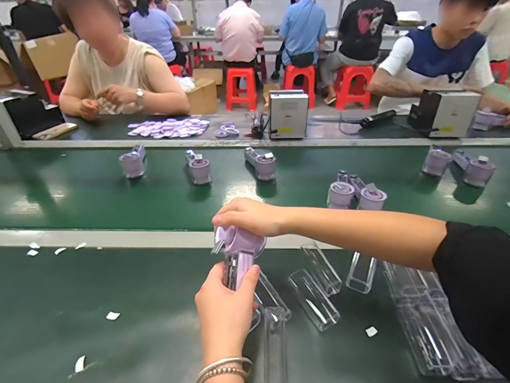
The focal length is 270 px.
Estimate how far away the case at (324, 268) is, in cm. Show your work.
Edge pixels: (304, 243), (338, 293)
True size ~ 11.0 cm
Size in pixels = sqrt((338 - 304)**2 + (293 - 243)**2) = 60 px
Depth = focal length * true size / size in pixels = 270 * 11.0 / 60 = 49.5 cm
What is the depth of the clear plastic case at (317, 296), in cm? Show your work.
Edge pixels: (294, 271), (331, 326)
True size ~ 11.4 cm
Size in pixels = sqrt((331 - 294)**2 + (326 - 271)**2) = 66 px
Depth = focal length * true size / size in pixels = 270 * 11.4 / 66 = 46.6 cm
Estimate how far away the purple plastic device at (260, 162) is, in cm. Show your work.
Edge pixels: (246, 148), (274, 179)
True size ~ 12.5 cm
Size in pixels = sqrt((274 - 246)**2 + (179 - 148)**2) = 42 px
Depth = focal length * true size / size in pixels = 270 * 12.5 / 42 = 80.4 cm
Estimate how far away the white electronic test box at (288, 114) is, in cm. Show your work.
Edge pixels: (289, 89), (289, 139)
True size ~ 17.2 cm
Size in pixels = 139 - 89 = 50 px
Depth = focal length * true size / size in pixels = 270 * 17.2 / 50 = 92.9 cm
